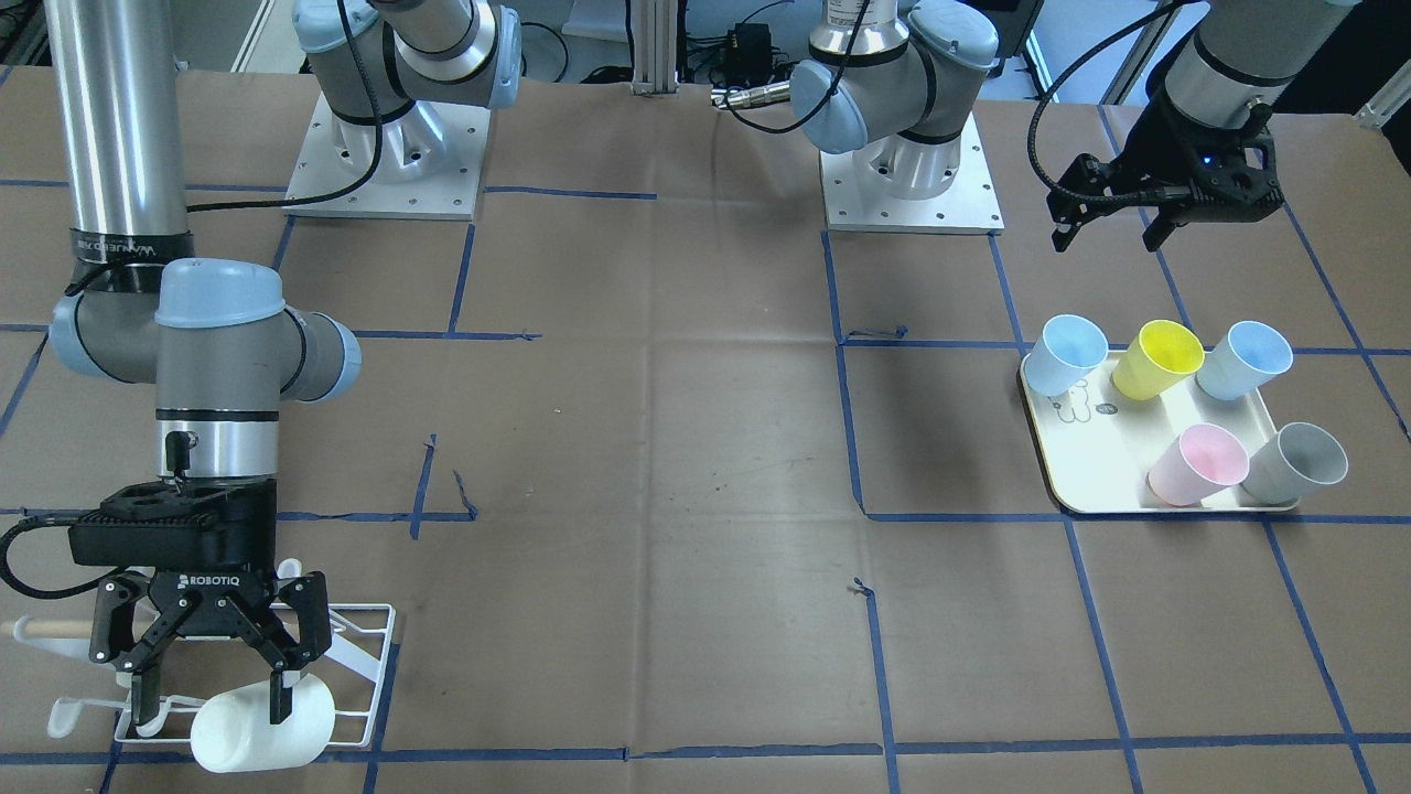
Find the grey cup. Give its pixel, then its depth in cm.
(1301, 458), 88.2 cm
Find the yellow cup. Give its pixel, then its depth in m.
(1163, 352), 0.945 m
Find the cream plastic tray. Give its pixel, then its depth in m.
(1099, 446), 0.922 m
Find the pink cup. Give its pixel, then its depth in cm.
(1206, 458), 87.7 cm
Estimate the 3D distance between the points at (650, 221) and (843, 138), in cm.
29.4
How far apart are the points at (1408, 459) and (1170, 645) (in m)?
0.436
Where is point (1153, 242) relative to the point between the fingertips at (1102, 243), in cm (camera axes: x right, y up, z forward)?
4.4, -0.1, -0.8
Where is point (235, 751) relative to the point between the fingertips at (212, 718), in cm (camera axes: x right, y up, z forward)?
-1.0, -4.3, 4.2
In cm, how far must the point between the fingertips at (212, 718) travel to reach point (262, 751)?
7.1
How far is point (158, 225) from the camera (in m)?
0.604
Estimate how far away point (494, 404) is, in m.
0.913
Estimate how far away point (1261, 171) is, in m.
0.564
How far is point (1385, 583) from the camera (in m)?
0.857
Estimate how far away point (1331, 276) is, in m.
1.085
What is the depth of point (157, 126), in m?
0.589
